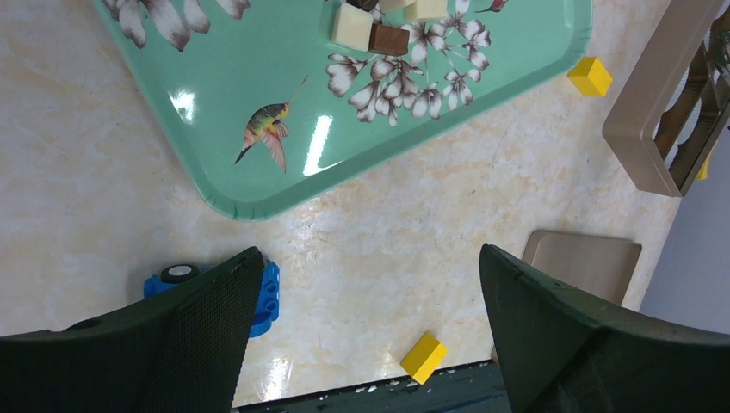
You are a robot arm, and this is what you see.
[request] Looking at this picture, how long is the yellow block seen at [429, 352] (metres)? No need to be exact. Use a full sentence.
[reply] Measured end to end, the yellow block seen at [429, 352] is approximately 0.05 metres.
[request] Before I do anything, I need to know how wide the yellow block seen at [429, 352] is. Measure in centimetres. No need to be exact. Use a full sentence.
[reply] The physical width of the yellow block seen at [429, 352] comes out to 3 centimetres.
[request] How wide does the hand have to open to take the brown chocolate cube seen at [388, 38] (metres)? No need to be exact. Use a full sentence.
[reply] The brown chocolate cube seen at [388, 38] is approximately 0.02 metres in width.
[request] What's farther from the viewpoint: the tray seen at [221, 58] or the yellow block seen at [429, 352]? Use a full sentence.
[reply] From the camera's viewpoint, the farther of the tray seen at [221, 58] and the yellow block seen at [429, 352] is the yellow block.
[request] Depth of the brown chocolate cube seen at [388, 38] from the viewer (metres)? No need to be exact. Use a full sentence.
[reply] From where the picture was taken, the brown chocolate cube seen at [388, 38] is about 0.29 metres away.
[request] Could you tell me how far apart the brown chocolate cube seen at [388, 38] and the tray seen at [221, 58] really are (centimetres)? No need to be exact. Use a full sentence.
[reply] Taking depth into account, the brown chocolate cube seen at [388, 38] and the tray seen at [221, 58] are 13 centimetres apart.
